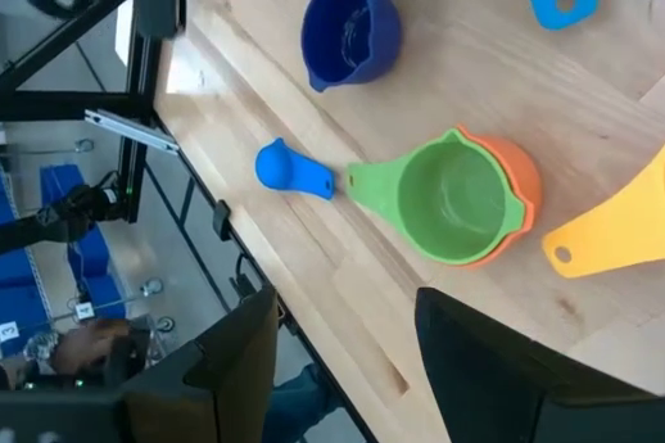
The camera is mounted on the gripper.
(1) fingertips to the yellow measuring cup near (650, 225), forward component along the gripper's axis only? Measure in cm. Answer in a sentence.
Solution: Only counting the approach direction, the yellow measuring cup near (650, 225) is forward of the fingertip plane by 8.9 centimeters.
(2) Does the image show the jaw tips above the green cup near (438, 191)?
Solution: No.
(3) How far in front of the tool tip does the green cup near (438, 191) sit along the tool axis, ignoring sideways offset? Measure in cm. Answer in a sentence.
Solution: In the pointing direction, the distance still to close between the jaws and the green cup near (438, 191) is 19.6 centimeters.
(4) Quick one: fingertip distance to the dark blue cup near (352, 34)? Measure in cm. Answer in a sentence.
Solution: The Euclidean distance from the gripper fingertips to the dark blue cup near (352, 34) is 30.6 centimeters.
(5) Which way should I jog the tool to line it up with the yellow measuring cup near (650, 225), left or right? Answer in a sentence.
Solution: To reach the yellow measuring cup near (650, 225), the hand has to go right.
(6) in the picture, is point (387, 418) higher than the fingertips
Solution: No.
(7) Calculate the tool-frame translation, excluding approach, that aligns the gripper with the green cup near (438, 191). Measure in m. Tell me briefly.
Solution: Go 0.086 meters right and 0.022 meters down.
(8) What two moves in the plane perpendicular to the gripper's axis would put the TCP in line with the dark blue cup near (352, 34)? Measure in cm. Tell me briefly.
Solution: Go 2.9 centimeters right and 9.1 centimeters up.
